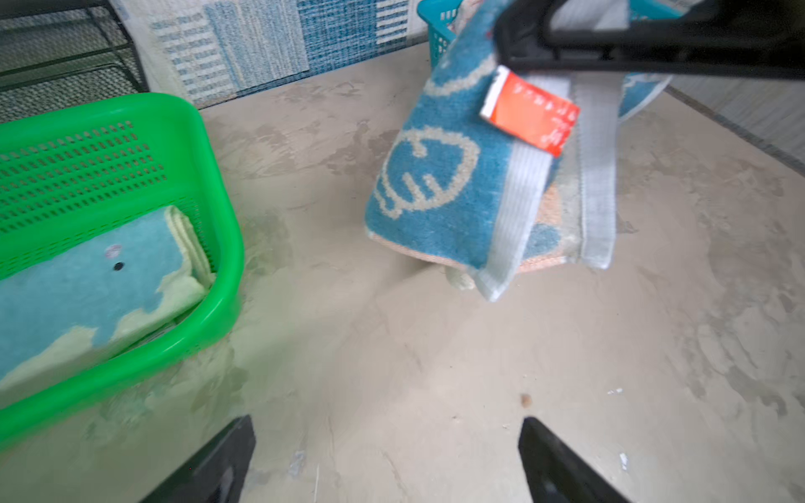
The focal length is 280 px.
1. Scanning the gripper left-to-right across the camera view, does it line up with the orange tag at pixel <532, 114> before or after crossing where it is now?
after
2. Which vertical edge of the picture, left or right, is furthest from the green basket at pixel <96, 163>?
right
